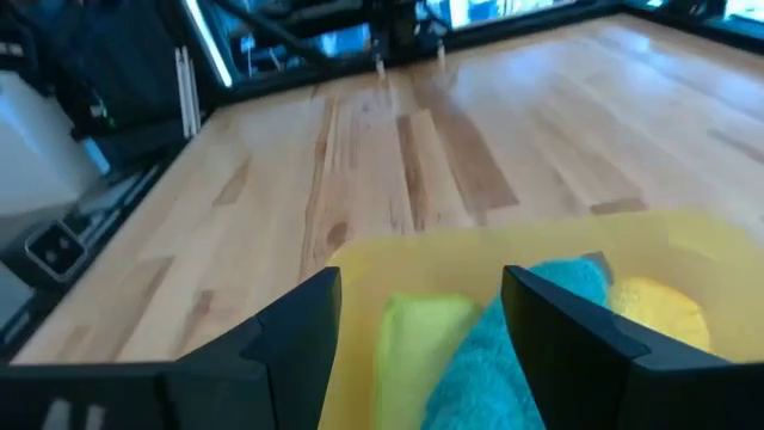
Is the yellow towel located at (657, 312) at a distance of less than 7 cm from the tips of the gripper fingers? no
Is the green towel located at (412, 348) at a distance of less than 4.4 cm from the tips of the gripper fingers? no
Is the blue towel located at (472, 376) at a distance of less than 20 cm from the tips of the gripper fingers? yes
Is the basket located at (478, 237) at a distance of less than 7.7 cm from the tips of the gripper fingers? no
